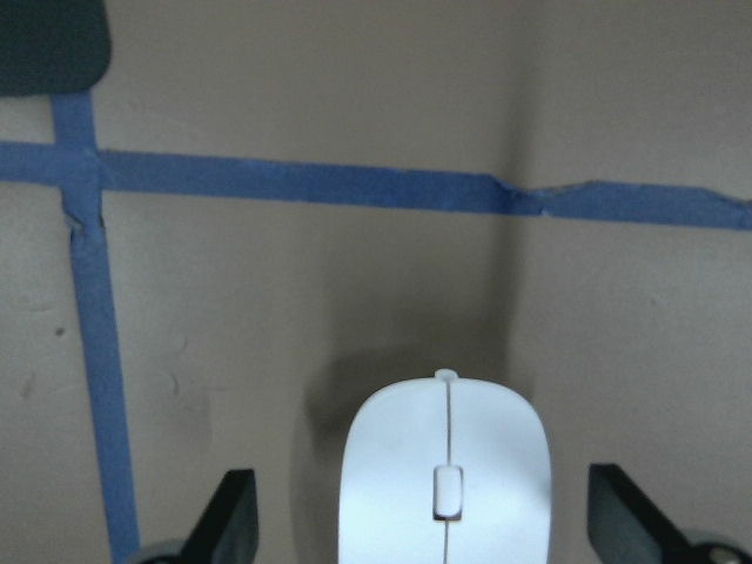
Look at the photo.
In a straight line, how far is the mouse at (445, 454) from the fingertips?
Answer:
2.7 centimeters
